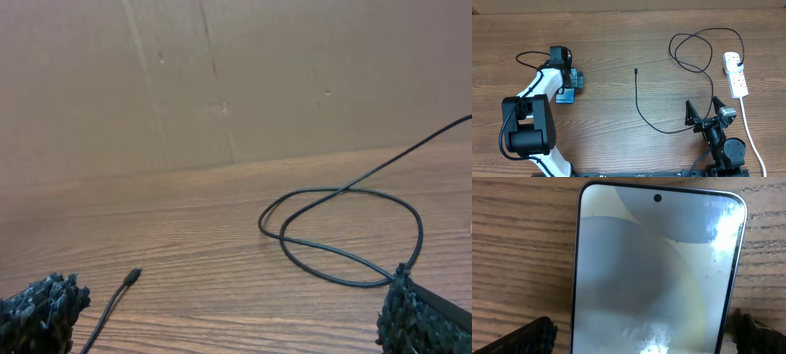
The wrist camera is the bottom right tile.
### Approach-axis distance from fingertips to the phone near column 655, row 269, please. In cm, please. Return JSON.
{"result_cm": 0.9}

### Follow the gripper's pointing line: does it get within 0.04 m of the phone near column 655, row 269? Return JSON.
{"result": true}

